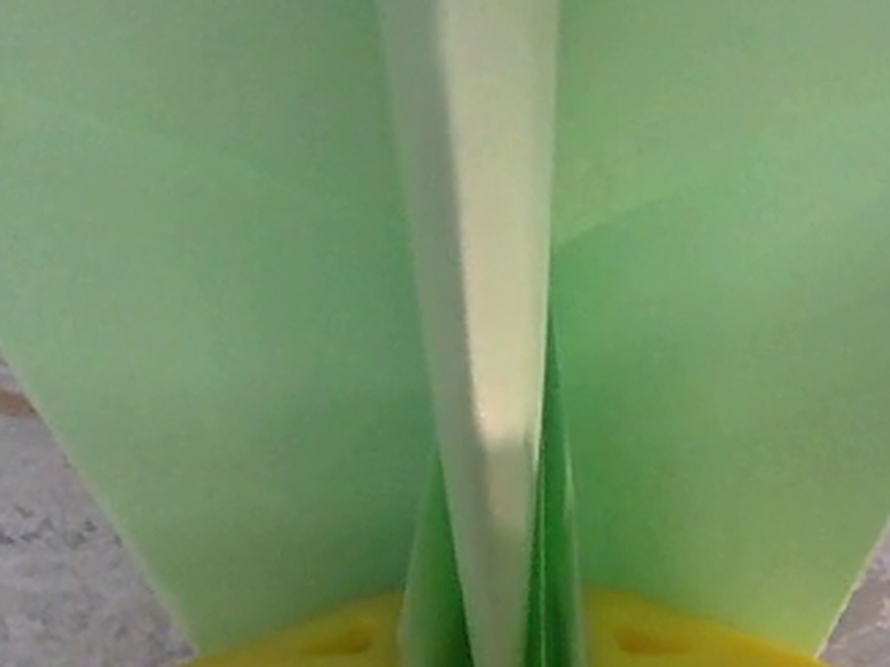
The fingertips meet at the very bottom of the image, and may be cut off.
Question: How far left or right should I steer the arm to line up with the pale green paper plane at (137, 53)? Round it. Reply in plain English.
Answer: With respect to the gripper tips, the lateral displacement of the pale green paper plane at (137, 53) is 3 cm to the left.

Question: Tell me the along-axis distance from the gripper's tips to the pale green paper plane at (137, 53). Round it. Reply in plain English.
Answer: Counting only the direction the gripper points, the pale green paper plane at (137, 53) is ahead of the jaw tips by 1 cm.

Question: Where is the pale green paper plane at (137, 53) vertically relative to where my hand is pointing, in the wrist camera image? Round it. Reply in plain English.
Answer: In the gripper frame, the vertical correction needed to align with the pale green paper plane at (137, 53) is 5 cm up.

